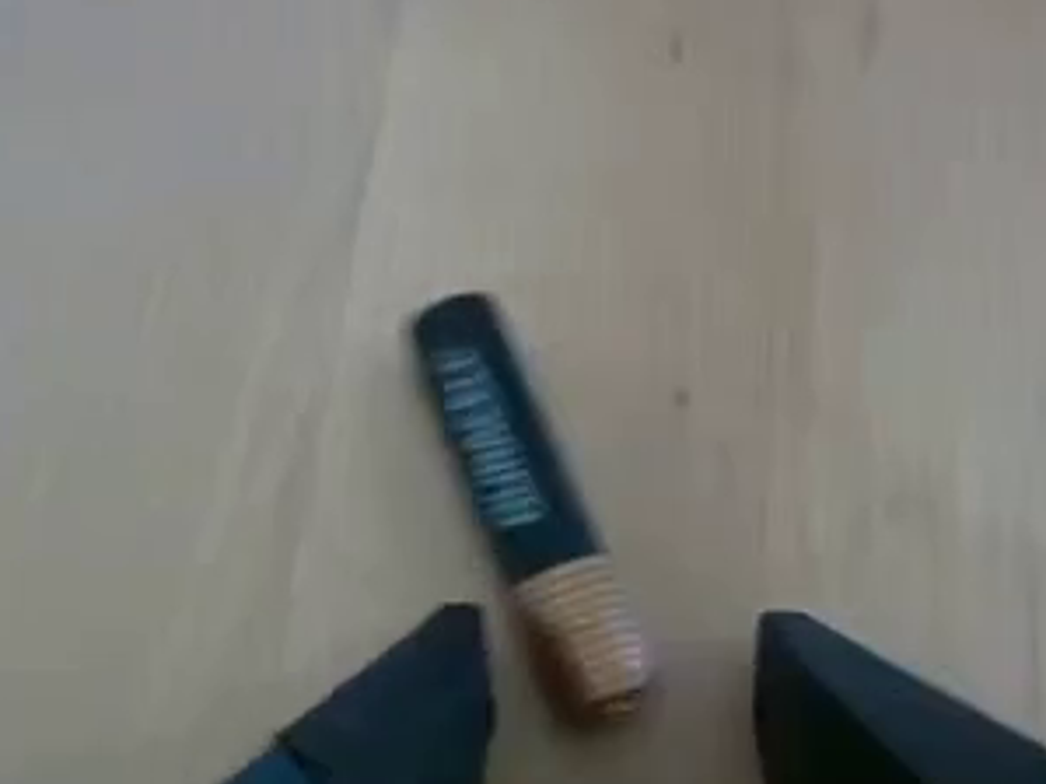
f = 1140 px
length the Duracell battery please
Measure in cm. Leave out the unit.
Answer: 3.7
